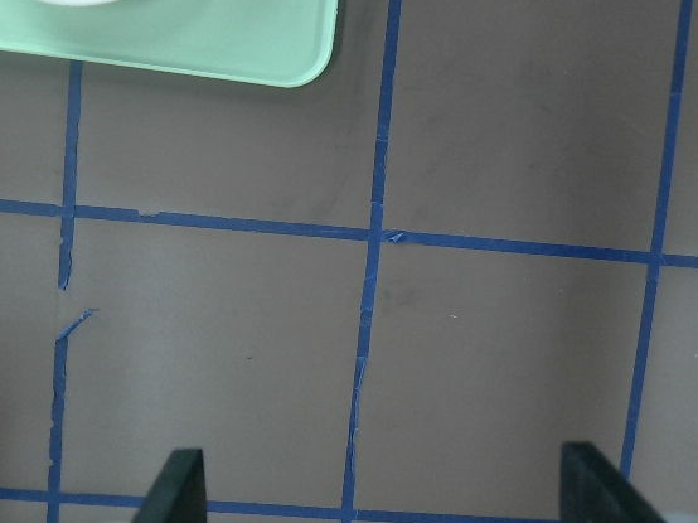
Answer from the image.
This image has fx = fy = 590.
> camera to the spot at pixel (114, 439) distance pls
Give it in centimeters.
47.6
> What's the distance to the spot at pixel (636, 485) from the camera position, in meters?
0.514
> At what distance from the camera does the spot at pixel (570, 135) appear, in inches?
18.7
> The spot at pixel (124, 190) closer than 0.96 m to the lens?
yes
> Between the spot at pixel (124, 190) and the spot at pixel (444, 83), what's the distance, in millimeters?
266
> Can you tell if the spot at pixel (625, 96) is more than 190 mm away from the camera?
yes
